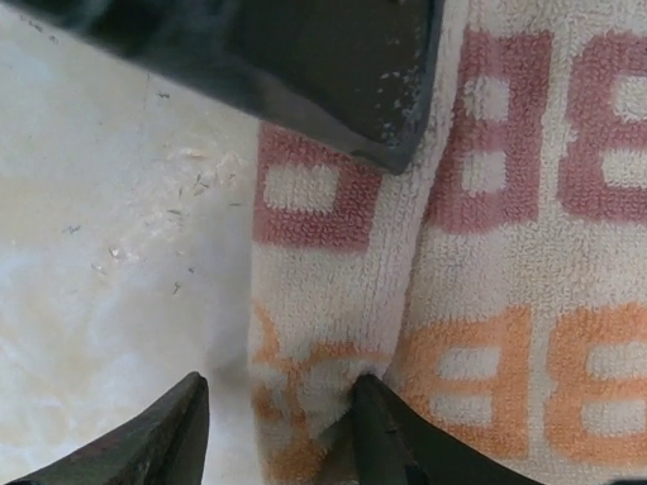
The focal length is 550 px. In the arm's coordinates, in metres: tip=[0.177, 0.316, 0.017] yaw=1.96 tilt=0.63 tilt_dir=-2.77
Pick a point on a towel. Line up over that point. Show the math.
Towel: pixel (574, 281)
Spot straight below the gripper: (282, 382)
Offset right in the image ≈ 0.071 m
Offset up in the image ≈ 0.030 m
Image right, in the arm's axes = (cos(yaw), sin(yaw)) = (cos(1.96), sin(1.96)) = (-0.379, 0.925)
Image up, in the arm's axes = (-sin(yaw), cos(yaw)) = (-0.925, -0.379)
Move = offset right × image right + offset up × image up = 0.071 × (-0.379, 0.925) + 0.030 × (-0.925, -0.379) = (-0.055, 0.054) m
New position = tip + move = (0.177, 0.316) + (-0.055, 0.054) = (0.122, 0.370) m
Distance to move = √((-0.055)² + 0.054²) = 0.077 m
Lined up before moving (within 0.02 m)? 0.077 ≥ 0.02, so no
